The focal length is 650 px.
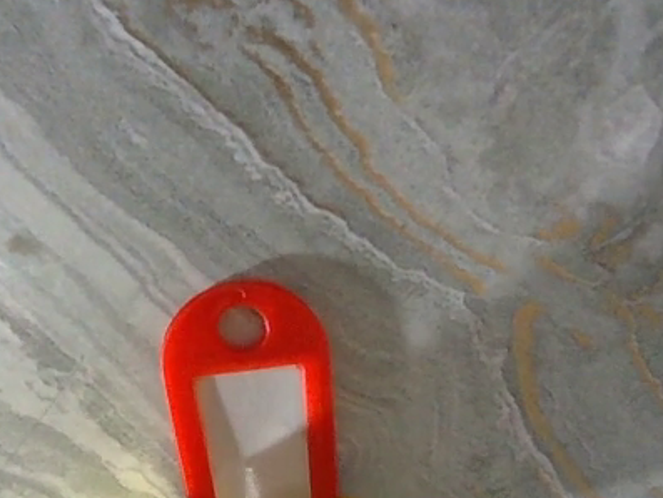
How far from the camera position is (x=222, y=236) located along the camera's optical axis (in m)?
0.08

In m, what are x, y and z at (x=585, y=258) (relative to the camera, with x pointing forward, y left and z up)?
(0.089, -0.033, -0.001)

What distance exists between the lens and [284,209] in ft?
0.26

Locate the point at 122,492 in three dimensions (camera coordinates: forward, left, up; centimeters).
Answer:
(8.9, 3.0, -3.5)

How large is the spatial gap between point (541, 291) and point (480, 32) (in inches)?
1.34

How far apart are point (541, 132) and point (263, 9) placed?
36mm

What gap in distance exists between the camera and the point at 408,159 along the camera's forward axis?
0.08m

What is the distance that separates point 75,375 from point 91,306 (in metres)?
0.01

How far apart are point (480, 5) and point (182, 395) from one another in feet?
0.19

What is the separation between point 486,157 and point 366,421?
0.127 feet

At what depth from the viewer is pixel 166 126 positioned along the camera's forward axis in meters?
0.07

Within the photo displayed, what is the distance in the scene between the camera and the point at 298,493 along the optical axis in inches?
3.51

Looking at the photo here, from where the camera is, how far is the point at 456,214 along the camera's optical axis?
0.276 ft

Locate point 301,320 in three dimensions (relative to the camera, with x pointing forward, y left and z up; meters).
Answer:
(0.083, 0.004, -0.009)

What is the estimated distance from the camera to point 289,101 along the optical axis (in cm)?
7.7

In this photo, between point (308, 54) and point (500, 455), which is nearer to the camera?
point (308, 54)

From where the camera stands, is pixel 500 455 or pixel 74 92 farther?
pixel 500 455

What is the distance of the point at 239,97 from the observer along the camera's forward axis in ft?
0.25

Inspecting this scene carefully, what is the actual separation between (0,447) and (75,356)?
0.02 m

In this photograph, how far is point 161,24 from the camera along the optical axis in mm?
72
